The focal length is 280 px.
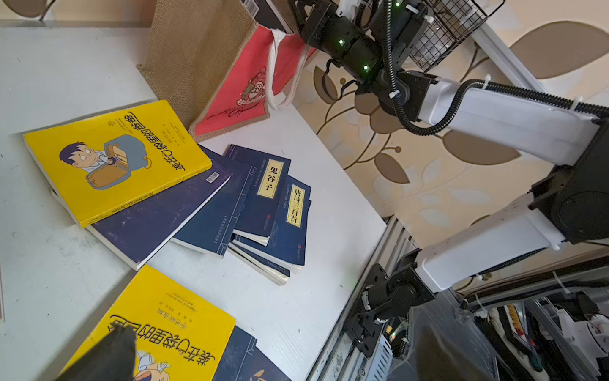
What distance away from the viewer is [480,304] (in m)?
0.799

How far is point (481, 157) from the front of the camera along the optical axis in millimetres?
702

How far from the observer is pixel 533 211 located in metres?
0.408

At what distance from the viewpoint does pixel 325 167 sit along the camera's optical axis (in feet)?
2.467

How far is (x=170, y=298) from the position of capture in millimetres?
350

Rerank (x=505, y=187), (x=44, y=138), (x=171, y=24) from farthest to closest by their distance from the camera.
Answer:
(x=505, y=187), (x=171, y=24), (x=44, y=138)

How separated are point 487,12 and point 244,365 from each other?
28.56 inches

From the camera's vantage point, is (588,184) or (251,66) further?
(251,66)

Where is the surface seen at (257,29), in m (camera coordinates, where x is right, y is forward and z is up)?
(-0.069, 0.392, 0.216)

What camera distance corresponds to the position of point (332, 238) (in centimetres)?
63.7

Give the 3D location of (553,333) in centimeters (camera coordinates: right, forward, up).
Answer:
(86.4, 110.6, -46.6)

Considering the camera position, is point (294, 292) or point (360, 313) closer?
point (294, 292)

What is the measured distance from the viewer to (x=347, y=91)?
2.603ft

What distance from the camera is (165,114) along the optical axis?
464 millimetres

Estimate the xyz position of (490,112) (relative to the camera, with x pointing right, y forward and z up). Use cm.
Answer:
(24.4, 39.9, 9.7)

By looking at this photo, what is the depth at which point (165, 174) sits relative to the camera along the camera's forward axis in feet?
1.346

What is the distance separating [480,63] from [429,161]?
228 mm

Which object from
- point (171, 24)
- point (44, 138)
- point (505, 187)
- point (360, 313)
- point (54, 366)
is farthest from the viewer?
point (505, 187)

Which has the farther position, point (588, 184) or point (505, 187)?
point (505, 187)

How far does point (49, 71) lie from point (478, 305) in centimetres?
105.2

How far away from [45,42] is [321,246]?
1.989 ft

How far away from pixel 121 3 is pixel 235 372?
678 millimetres

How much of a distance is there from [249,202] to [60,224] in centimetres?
26.4
